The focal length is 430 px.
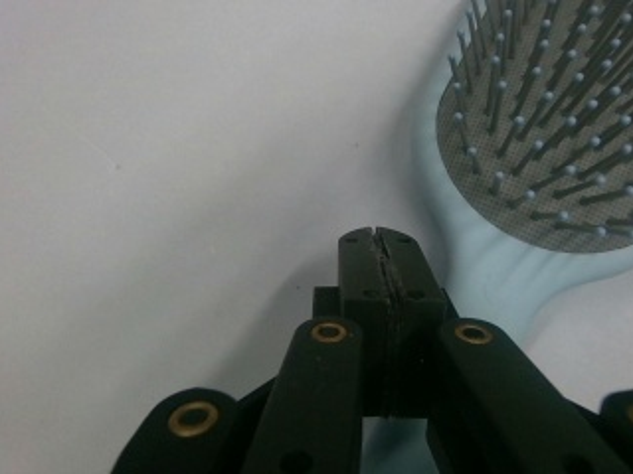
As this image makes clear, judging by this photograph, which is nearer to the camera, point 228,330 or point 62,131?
point 228,330

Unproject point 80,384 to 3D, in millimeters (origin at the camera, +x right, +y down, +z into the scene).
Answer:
(-63, 39, 116)

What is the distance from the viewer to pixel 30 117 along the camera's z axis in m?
0.147

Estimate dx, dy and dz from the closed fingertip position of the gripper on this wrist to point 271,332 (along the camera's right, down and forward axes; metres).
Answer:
(-0.027, 0.018, 0.003)

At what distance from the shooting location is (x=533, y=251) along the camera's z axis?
8.7cm

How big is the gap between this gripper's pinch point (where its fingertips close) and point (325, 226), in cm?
2.0

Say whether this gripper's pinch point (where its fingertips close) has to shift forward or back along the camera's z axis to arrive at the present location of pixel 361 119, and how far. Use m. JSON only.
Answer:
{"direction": "forward", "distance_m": 0.021}

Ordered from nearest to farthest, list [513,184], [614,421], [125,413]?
1. [614,421]
2. [513,184]
3. [125,413]

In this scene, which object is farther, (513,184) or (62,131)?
(62,131)

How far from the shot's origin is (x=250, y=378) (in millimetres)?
113

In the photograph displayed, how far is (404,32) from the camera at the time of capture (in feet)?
0.471

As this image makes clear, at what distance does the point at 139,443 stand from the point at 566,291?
0.107 m

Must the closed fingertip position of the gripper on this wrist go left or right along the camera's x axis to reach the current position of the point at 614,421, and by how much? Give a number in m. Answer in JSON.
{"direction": "right", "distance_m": 0.024}

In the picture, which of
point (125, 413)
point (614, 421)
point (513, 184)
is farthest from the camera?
point (125, 413)

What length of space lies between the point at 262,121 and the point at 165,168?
0.110 ft

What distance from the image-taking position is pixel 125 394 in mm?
114

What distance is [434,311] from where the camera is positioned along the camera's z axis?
0.072 m

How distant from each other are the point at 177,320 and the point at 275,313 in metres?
0.027

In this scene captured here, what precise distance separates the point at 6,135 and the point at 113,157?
40 mm

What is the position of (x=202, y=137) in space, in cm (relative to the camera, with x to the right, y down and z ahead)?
(-3.6, -3.2, 13.8)

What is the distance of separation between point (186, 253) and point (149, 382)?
3.6 centimetres

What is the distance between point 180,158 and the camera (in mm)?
136

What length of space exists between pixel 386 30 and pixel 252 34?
0.046 meters

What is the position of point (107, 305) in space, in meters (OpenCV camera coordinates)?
(-0.058, 0.019, 0.123)

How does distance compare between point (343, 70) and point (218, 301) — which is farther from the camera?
point (343, 70)

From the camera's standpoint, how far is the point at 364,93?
13.7 centimetres

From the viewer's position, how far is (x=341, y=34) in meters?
0.146
